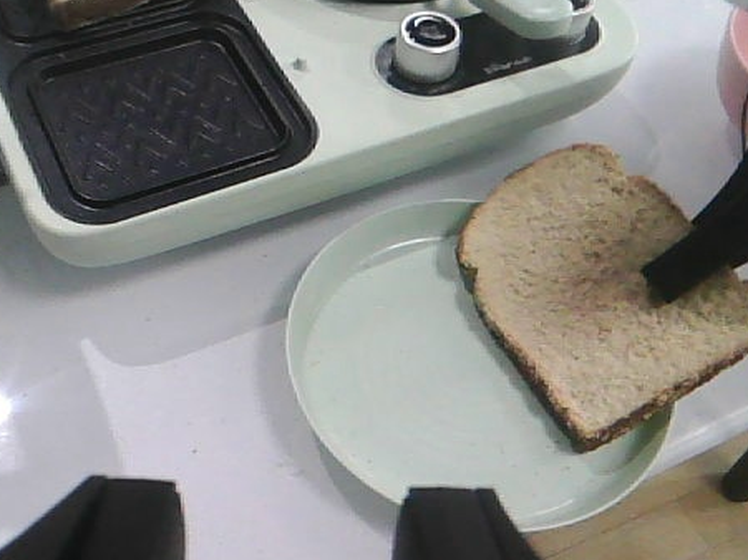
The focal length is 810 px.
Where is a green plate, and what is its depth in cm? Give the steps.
Location: (413, 396)
Edges: (325, 247), (580, 519)
Apparent size = sqrt((580 - 325)^2 + (519 - 247)^2) = 373 px
Actual size ≈ 17.7 cm
Distance = focal length * actual size / apparent size = 810 * 17.7 / 373 = 38.4 cm
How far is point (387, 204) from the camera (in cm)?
46.0
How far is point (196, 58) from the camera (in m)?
0.439
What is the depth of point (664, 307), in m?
0.376
